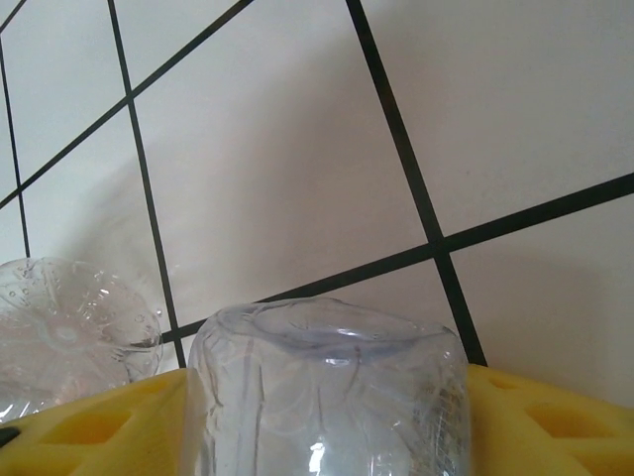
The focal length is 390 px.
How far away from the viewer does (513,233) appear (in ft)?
0.291

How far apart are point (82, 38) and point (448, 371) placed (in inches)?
8.29

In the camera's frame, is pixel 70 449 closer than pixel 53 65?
Yes

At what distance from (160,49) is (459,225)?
0.134 metres

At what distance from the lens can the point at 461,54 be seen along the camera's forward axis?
0.096 meters

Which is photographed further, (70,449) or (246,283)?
(246,283)

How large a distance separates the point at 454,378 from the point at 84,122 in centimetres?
18.7

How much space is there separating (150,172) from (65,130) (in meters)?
0.070

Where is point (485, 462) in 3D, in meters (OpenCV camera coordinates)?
(0.031, 0.040, 0.071)

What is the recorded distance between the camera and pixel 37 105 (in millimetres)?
203

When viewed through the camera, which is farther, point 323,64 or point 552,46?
point 323,64

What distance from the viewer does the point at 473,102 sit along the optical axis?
0.094m

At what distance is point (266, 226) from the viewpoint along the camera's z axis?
0.407ft

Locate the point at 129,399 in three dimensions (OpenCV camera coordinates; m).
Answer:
(-0.035, 0.030, 0.073)

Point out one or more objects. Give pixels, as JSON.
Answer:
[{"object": "clear bottle", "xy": [322, 388]}]

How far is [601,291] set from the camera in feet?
0.262

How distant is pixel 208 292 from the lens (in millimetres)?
136

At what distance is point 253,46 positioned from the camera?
130 millimetres
